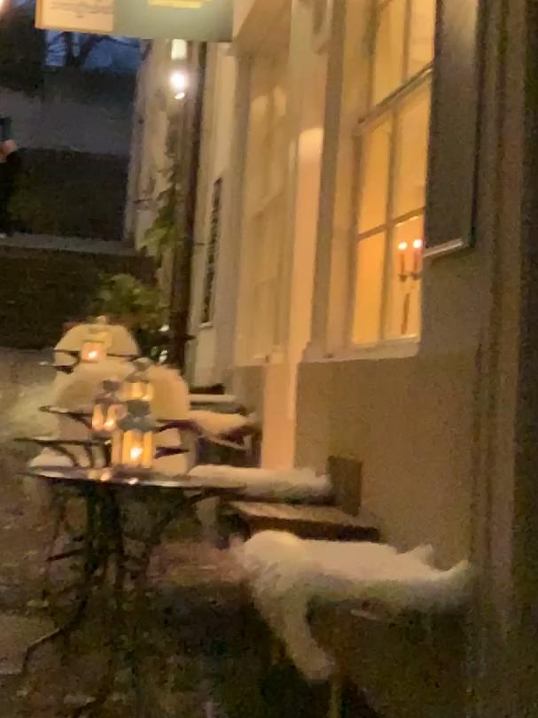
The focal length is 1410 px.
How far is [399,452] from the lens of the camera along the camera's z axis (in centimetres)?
392

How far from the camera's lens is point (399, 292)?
4015mm

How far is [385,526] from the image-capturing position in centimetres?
396

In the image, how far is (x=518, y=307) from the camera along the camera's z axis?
3.26m

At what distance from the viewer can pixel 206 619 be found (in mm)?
4836

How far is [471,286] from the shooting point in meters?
3.45

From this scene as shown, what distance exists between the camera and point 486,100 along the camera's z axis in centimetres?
335

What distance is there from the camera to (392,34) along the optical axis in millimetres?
4229

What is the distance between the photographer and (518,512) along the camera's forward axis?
3.25m
